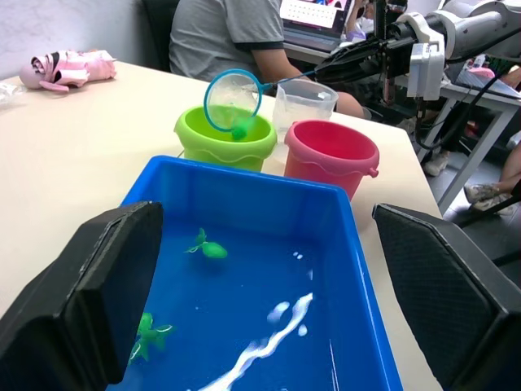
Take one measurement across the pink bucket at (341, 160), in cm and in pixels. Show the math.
Physical size ≈ 10.6 cm
Edge pixels: (285, 140), (377, 173)
Apparent size = √((377 - 285)² + (173 - 140)²) = 98 px
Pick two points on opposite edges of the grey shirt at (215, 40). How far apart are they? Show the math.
Physical size ≈ 32.6 cm
Edge pixels: (171, 40), (282, 40)
Apparent size = 282 - 171 = 111 px
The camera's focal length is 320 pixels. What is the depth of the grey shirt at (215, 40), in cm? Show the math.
Depth = focal length · physical size / apparent size = 320 · 32.6 / 111 = 94.0 cm
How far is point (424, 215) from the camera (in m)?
0.08
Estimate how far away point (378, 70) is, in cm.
34.9
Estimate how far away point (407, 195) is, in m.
0.46
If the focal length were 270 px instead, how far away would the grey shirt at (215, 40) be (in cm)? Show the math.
Depth = focal length · physical size / apparent size = 270 · 32.6 / 111 = 79.3 cm
